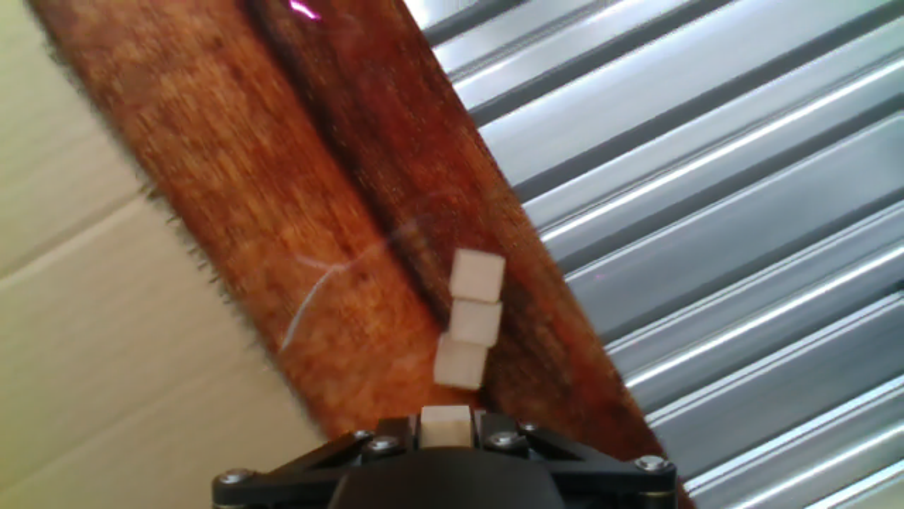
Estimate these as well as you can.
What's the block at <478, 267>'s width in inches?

About 0.8 inches

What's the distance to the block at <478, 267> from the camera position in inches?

About 10.5 inches

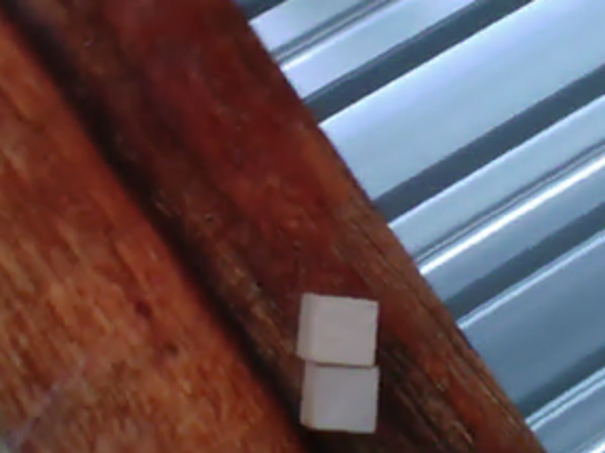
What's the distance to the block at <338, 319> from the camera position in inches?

About 11.1 inches

